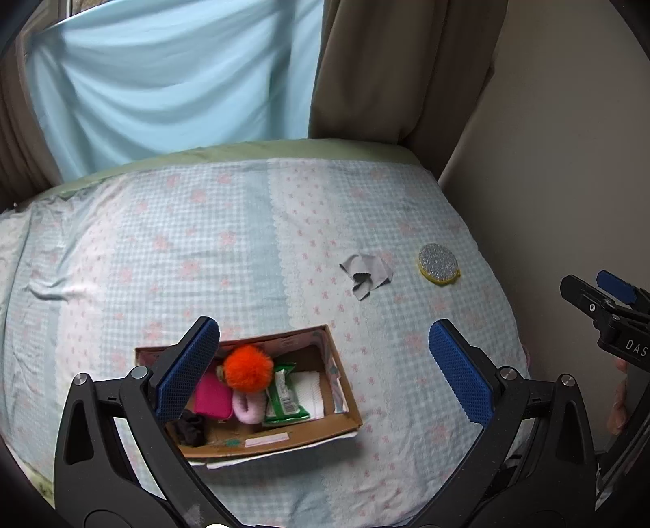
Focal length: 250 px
Give me the depth of point x=133, y=256.
(A) 1.742 m
(B) 0.459 m
(C) 0.235 m
(D) 0.894 m
Answer: B
Which has the larger distance to the camera, point x=154, y=198 or point x=113, y=256?
(A) point x=154, y=198
(B) point x=113, y=256
Answer: A
Estimate the camera's range to point x=233, y=198.
(A) 0.358 m
(B) 0.591 m
Answer: B
Is the gap between the camera and point x=253, y=228 smaller than 1 m?
(A) Yes
(B) No
Answer: A
How far would I have to move to get from point x=300, y=226 to point x=436, y=449 in a straight line?
(A) 0.955 m
(B) 0.567 m
Answer: B
What's the depth of point x=300, y=226 in this frame?
(A) 0.247 m
(B) 0.575 m
(C) 0.377 m
Answer: B
camera to point x=436, y=449 distance pls
(A) 1.060 m
(B) 0.588 m
(C) 0.326 m
Answer: C
